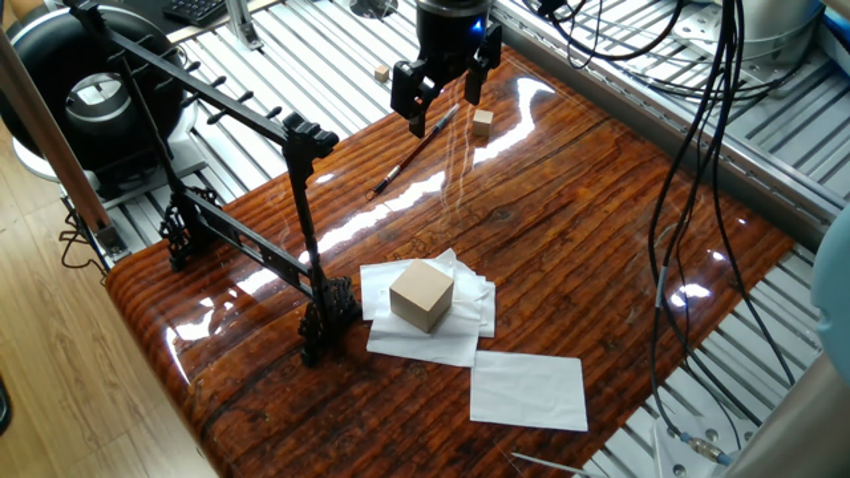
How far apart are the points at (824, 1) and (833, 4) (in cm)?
0.8
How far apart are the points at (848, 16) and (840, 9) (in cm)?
0.6
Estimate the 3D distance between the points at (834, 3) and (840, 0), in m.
0.007
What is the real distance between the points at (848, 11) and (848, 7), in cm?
0.4
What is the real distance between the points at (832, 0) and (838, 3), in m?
0.005
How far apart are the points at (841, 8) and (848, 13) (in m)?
0.005
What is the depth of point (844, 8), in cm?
35.6
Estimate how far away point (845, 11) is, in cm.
35.7
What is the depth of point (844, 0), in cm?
35.1
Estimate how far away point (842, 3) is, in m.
0.353
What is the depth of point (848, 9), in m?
0.354
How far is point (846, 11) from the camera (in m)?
0.356
